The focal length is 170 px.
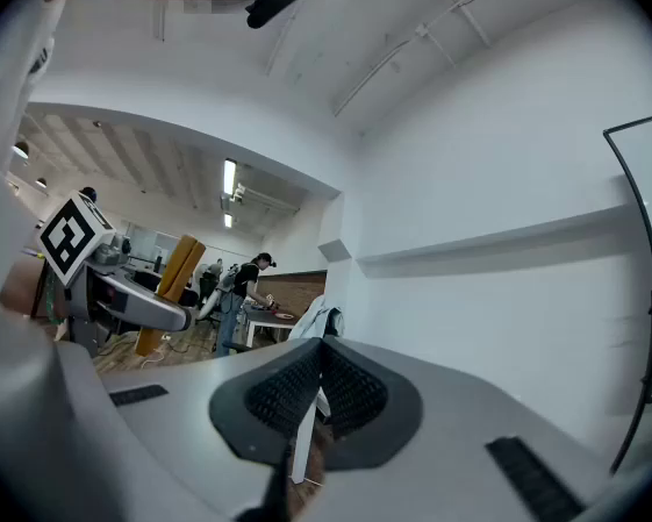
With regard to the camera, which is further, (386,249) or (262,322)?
(262,322)

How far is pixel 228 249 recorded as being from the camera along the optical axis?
540.6 cm

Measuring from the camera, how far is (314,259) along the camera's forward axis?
235.4 centimetres

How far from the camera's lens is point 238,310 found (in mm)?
2272

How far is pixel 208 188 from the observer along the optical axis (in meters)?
4.053

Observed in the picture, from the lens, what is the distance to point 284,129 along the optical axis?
138.2 cm

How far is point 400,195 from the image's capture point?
1227 millimetres

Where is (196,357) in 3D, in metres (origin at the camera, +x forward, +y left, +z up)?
(1.807, 1.630, -1.251)

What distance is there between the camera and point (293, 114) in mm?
1440

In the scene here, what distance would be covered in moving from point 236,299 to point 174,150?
11.355 ft

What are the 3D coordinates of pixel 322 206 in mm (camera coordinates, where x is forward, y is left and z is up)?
(2608, 54, 838)

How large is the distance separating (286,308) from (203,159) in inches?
138.53

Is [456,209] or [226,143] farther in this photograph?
[226,143]

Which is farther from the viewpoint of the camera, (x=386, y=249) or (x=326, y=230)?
(x=326, y=230)

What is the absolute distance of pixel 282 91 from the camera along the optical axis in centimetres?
139.1

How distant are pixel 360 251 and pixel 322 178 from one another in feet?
2.502

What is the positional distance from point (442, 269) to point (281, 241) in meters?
3.624
